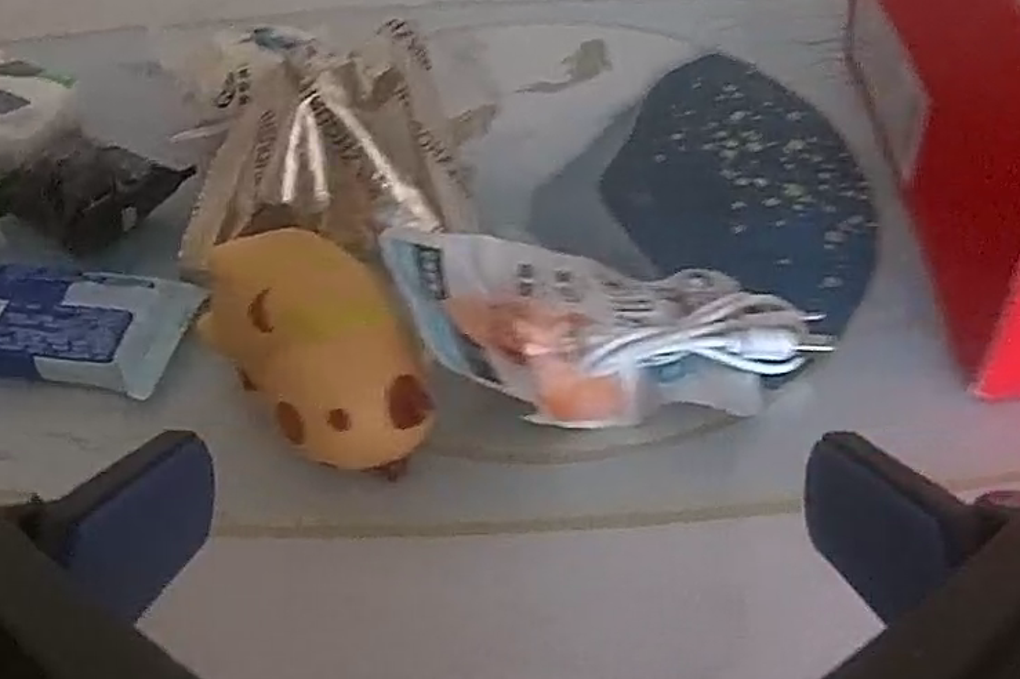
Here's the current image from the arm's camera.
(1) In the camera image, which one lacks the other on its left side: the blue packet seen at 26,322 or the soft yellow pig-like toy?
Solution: The blue packet
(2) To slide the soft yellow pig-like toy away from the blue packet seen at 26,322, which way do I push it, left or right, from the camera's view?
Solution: Right
